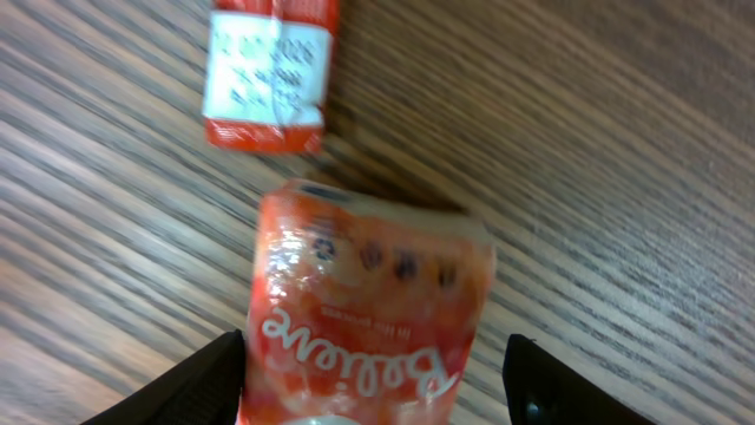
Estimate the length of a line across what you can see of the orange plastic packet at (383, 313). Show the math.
Physical size ≈ 4.9 cm
Edge pixels: (251, 300), (477, 323)
Size in pixels = sqrt((477 - 251)^2 + (323 - 300)^2) = 227 px
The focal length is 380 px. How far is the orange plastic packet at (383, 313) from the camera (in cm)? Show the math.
Depth = focal length * physical size / size in pixels = 380 * 4.9 / 227 = 8.2 cm
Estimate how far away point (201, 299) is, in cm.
11.7
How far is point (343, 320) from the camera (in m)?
0.079
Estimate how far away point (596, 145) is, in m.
0.098
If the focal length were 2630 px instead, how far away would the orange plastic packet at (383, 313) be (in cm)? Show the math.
Depth = focal length * physical size / size in pixels = 2630 * 4.9 / 227 = 56.8 cm
